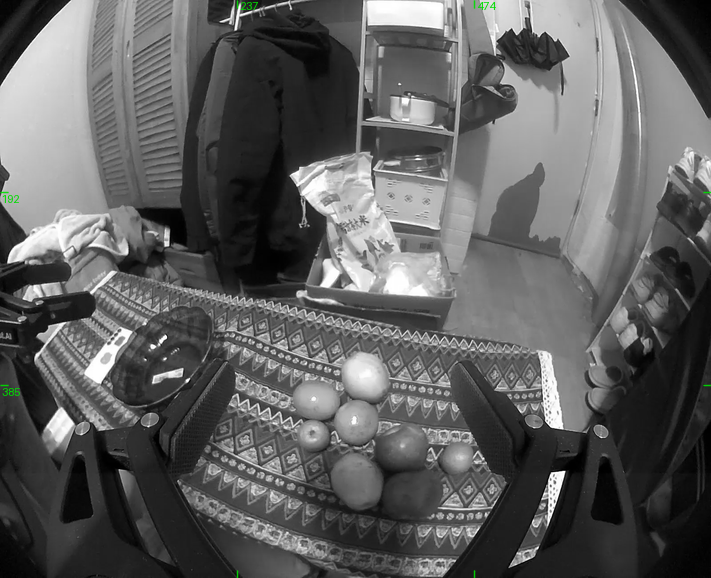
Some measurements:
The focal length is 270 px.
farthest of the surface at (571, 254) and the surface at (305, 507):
surface at (571, 254)
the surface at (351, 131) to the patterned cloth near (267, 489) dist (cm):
89.9
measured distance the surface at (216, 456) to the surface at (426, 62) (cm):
124.4
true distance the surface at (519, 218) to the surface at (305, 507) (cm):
177.1
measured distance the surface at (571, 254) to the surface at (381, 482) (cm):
184.8
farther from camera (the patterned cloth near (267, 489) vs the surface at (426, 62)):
surface at (426, 62)
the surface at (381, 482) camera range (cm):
26.1
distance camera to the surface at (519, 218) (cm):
141.8
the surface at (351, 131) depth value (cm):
75.7
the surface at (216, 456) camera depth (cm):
30.0
